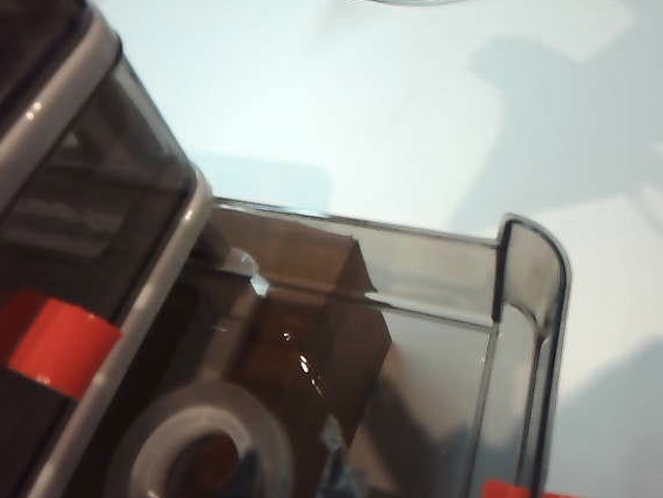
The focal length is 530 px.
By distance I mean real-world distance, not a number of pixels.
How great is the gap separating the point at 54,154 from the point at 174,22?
423 millimetres

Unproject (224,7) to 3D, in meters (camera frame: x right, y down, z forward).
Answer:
(-0.096, -0.217, 0.489)

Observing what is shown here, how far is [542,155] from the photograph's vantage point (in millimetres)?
315

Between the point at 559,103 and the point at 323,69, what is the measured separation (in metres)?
0.172

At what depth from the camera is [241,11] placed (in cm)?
47.9

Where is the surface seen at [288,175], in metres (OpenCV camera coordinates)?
(-0.029, -0.048, 0.353)

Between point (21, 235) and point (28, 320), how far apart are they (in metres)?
0.019

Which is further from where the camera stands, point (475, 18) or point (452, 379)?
point (475, 18)

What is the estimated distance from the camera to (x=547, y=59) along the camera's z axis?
14.16 inches

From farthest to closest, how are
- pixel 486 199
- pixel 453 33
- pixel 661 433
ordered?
pixel 453 33, pixel 486 199, pixel 661 433

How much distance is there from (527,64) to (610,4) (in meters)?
0.082

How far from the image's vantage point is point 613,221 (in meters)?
0.280

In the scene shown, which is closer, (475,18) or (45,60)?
(45,60)

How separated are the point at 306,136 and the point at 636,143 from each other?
0.668 ft

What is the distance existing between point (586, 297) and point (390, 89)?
19.9 cm

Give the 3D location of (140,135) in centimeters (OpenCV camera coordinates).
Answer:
(-5.0, -3.0, 14.3)

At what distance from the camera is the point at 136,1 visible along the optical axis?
529mm

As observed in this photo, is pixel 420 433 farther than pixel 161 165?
Yes

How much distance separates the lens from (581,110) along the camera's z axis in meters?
0.328

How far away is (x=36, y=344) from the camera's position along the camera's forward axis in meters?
0.115

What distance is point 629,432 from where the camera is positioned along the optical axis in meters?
0.221

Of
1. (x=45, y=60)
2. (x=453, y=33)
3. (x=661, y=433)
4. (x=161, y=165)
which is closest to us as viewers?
(x=45, y=60)

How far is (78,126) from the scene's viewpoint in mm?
125
